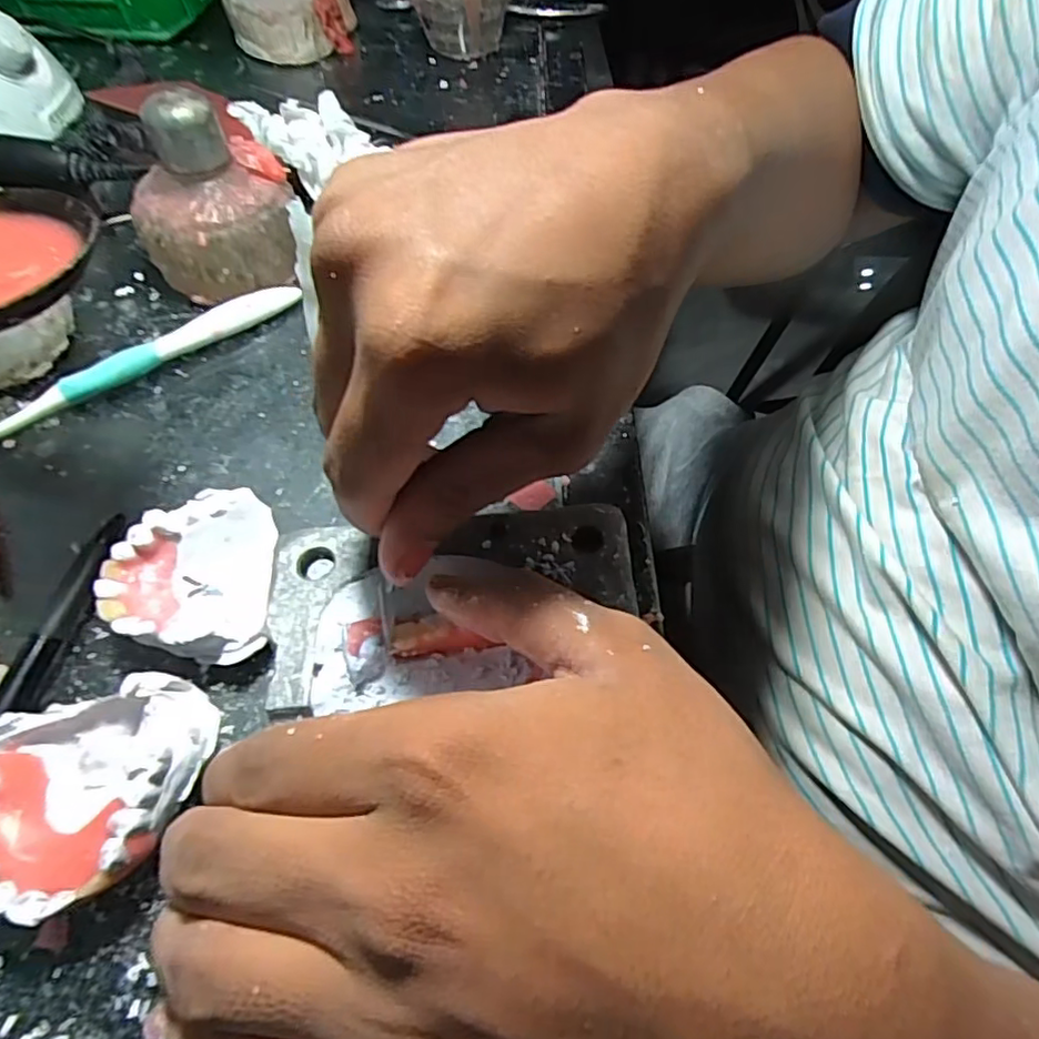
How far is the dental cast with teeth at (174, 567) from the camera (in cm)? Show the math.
Edge pixels: (94, 583), (273, 583)
Real span ≈ 6.5 cm
Span in pixels = 273 - 94 = 179 px
Focal length ≈ 660 px
Distance = focal length × real span / span in pixels = 660 × 6.5 / 179 = 24.0 cm
